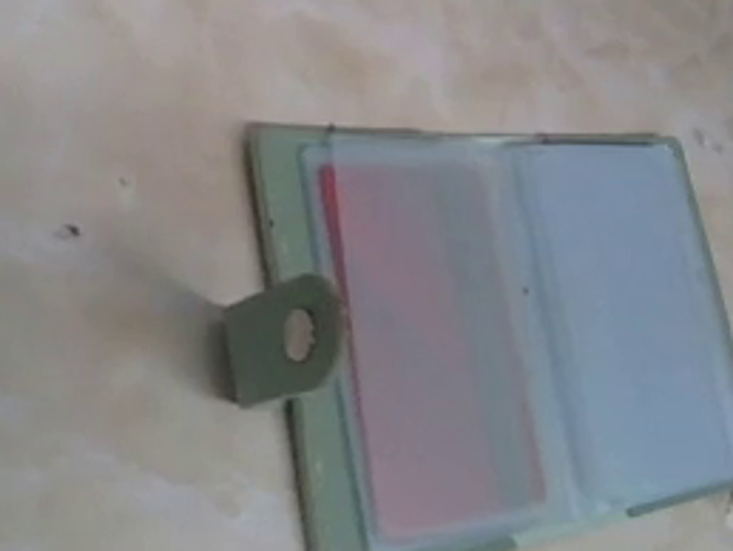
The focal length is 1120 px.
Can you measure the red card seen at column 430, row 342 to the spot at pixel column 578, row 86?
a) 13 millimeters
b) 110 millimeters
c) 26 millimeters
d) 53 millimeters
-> b
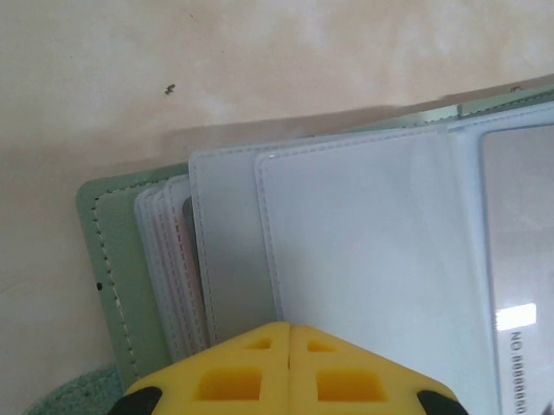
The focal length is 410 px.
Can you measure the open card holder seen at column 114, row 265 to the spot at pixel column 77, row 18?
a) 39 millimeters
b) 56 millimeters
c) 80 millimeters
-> b
